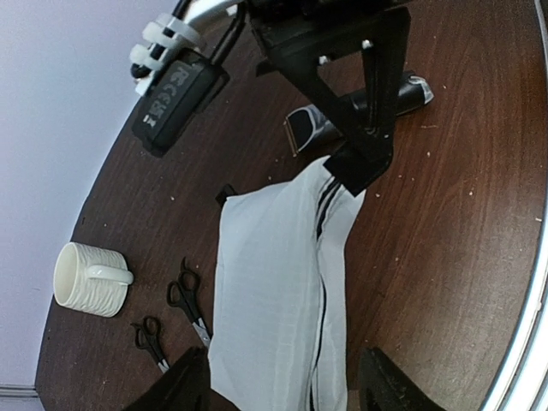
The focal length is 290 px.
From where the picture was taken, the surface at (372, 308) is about 224 millimeters away.
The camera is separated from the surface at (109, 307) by 339 millimeters.
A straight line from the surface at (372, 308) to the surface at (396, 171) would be 126 millimeters long.
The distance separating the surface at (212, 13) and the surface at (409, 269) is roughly 223 millimeters.
